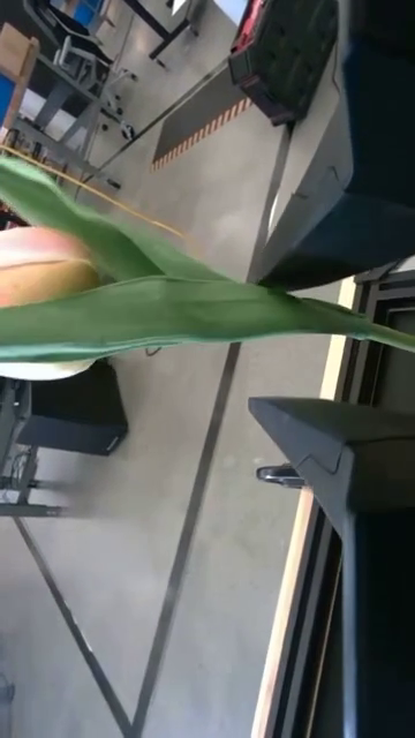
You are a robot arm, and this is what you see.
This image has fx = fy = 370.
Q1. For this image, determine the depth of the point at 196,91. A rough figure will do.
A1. 9 feet

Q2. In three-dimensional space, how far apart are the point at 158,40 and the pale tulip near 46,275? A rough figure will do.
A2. 15 feet

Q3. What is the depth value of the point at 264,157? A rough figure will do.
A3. 6 feet

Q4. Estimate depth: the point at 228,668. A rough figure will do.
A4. 4 feet

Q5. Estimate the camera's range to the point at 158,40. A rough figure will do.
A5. 11 feet

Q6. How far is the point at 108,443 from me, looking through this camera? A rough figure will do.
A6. 7 feet

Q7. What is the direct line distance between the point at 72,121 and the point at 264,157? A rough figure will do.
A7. 9 feet

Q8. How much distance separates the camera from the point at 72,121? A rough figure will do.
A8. 12 feet

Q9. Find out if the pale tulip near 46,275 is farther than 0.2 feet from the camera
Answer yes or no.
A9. yes

